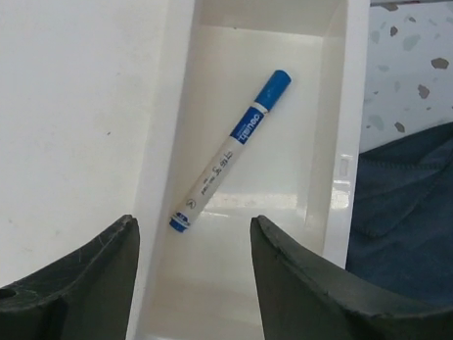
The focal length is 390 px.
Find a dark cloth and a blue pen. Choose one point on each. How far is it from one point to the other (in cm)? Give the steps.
Dark cloth: at (427, 232), depth ≈ 40.8 cm
Blue pen: at (226, 156), depth ≈ 29.9 cm
Offset across the image ≈ 23.6 cm
Depth offset = 40.8 - 29.9 = 10.9 cm
Distance = √(offset across the image² + depth offset²) = √(23.6² + 10.9²) = 26.0 cm
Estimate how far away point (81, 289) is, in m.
0.080
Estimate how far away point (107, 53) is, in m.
0.239
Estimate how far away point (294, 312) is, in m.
0.084
